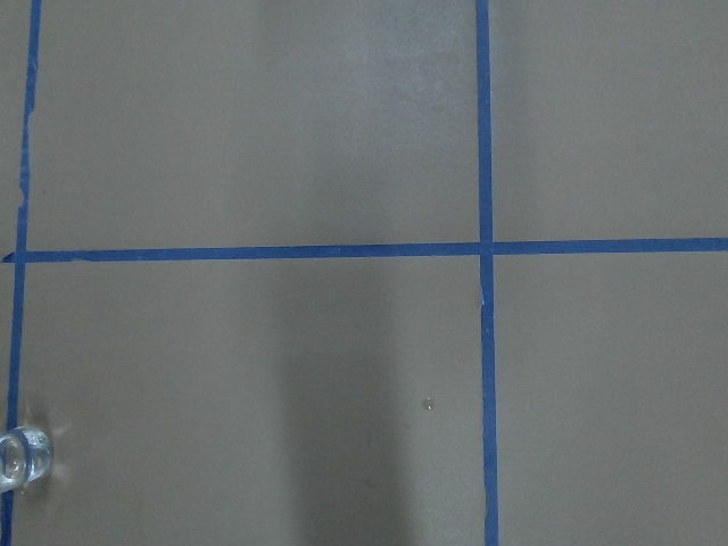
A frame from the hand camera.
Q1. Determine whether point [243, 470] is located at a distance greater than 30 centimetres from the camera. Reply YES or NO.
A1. YES.

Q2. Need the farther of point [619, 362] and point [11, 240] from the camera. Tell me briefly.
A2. For point [619, 362] versus point [11, 240], the deeper object is point [11, 240].

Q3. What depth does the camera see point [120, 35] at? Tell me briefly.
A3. The depth of point [120, 35] is 46.7 centimetres.

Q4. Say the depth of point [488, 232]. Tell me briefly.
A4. The scene depth at point [488, 232] is 41.5 centimetres.

